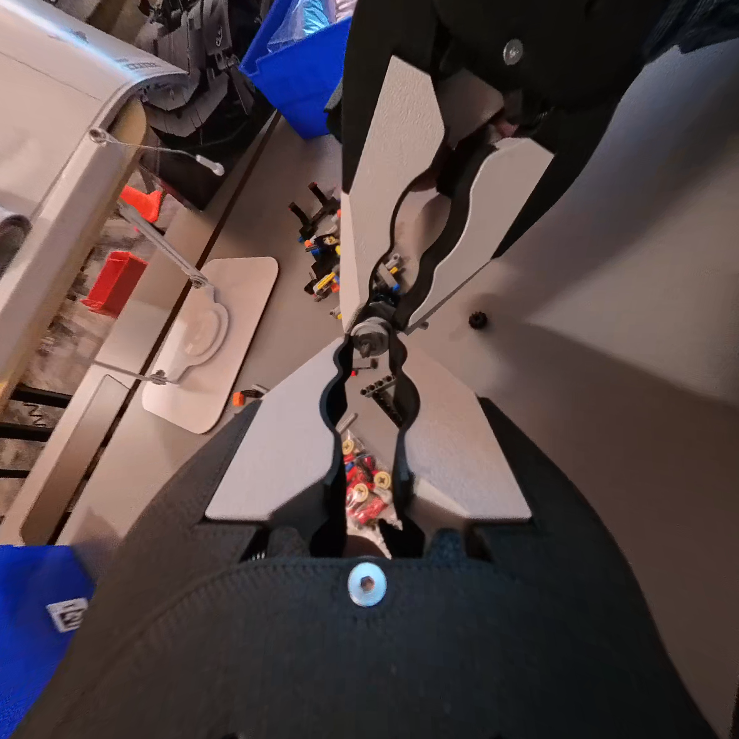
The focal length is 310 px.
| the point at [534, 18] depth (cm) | 9 |
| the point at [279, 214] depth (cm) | 42 |
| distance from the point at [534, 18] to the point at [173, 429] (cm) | 43 |
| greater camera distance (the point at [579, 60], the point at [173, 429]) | point at [173, 429] |
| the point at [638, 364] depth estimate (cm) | 19 |
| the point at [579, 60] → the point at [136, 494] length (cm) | 49 |
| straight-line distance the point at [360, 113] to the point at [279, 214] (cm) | 36 |
